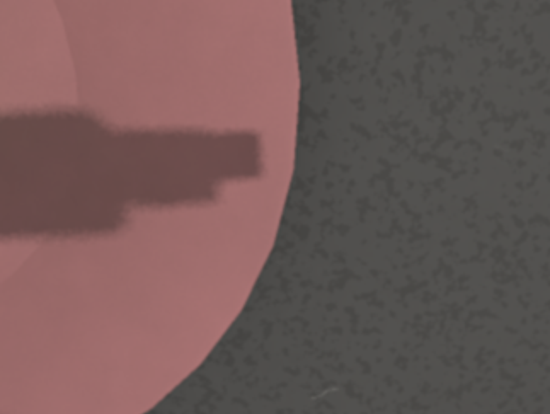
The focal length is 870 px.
Need to know the nearer one: point 343,406 or point 60,178.
point 60,178
Say the depth of the plate at 40,172. [centimeters] Number only.
23.3
Okay, point 103,58 versus point 162,367: which one's closer to the camera?
point 103,58
Estimate the true distance between the plate at 40,172 and point 504,266. [centimeters] Number only.
13.4
Depth to point 2,355, please. [centimeters] Number only.
25.4
How much distance separates the camera from point 34,309 (centimeters)? Number only.
24.9
